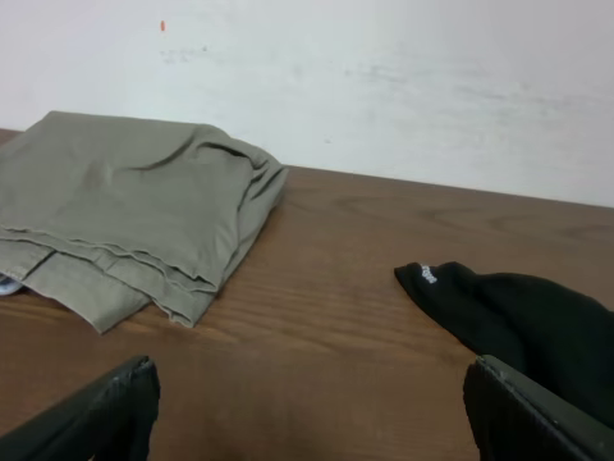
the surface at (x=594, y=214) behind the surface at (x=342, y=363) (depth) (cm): 29.7
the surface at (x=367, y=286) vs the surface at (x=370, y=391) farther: surface at (x=367, y=286)
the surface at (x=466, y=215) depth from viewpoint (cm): 55.5
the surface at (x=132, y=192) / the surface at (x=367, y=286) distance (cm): 24.2
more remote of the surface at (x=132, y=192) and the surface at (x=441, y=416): surface at (x=132, y=192)
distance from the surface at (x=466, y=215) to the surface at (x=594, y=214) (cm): 22.7
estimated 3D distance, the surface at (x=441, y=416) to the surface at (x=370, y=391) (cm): 5.2
